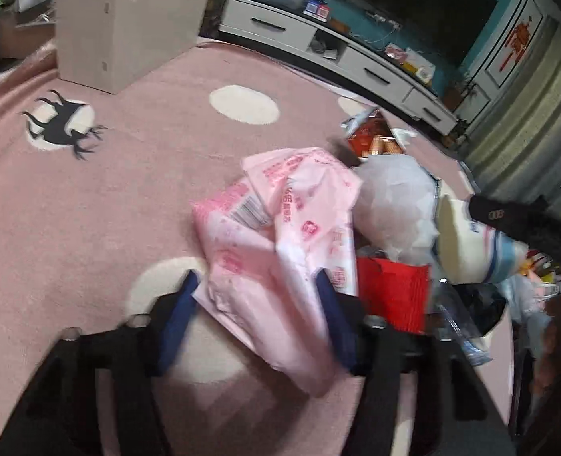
[request] Which is farther from the spot the photo was taken from, the surface at column 184, row 229 or the surface at column 211, row 218?
[reply] The surface at column 184, row 229
[request] Say which is more distant from the camera: the surface at column 192, row 220 or the surface at column 289, row 417.
[reply] The surface at column 192, row 220
[request] Of the surface at column 219, row 18 and the surface at column 263, row 319, which sits deeper in the scene?
[reply] The surface at column 219, row 18
[request] Estimate the camera's range to the surface at column 195, row 110.
[reply] 19.6cm
